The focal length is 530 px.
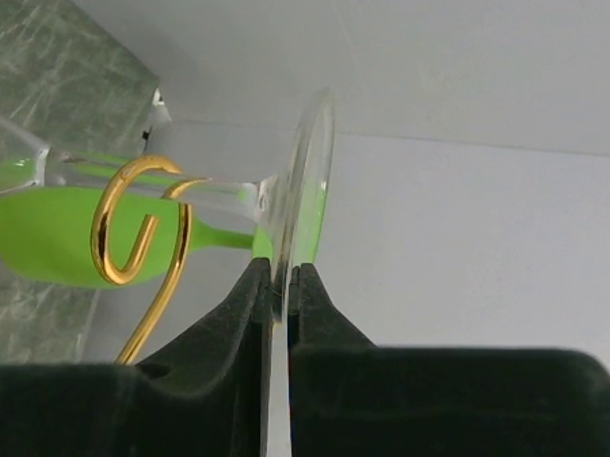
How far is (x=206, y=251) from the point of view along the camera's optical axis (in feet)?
1.788

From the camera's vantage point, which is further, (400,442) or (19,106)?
(19,106)

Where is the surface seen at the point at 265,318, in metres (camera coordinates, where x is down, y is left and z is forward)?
(0.016, 0.007, 0.100)

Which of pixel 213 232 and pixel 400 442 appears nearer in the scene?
pixel 400 442

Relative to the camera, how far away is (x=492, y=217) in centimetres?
46.1

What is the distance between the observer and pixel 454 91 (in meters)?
0.417

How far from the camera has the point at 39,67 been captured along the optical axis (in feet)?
1.374

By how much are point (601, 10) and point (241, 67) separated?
0.285 meters

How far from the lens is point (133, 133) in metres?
0.532

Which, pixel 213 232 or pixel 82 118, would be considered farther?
pixel 82 118

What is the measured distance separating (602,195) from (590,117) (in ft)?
0.246

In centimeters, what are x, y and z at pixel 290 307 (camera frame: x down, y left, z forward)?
(1.5, 0.3, 10.6)

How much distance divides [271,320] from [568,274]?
39.9 cm

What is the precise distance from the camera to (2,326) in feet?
1.391

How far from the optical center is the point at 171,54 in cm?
48.8

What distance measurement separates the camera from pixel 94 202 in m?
0.280

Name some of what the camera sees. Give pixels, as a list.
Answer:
- lime-green glass [68, 242]

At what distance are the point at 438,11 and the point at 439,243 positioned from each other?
206 millimetres
